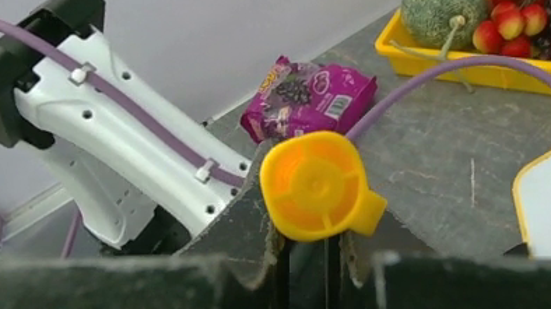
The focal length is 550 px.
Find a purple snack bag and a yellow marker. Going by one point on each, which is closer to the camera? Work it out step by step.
Purple snack bag: pixel (302, 98), depth ~ 74.9 cm
Yellow marker: pixel (318, 196), depth ~ 9.3 cm
Compare the depths: 9.3 < 74.9
Closer: yellow marker
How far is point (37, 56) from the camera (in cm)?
38.1
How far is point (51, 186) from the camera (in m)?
0.898
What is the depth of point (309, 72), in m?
0.786
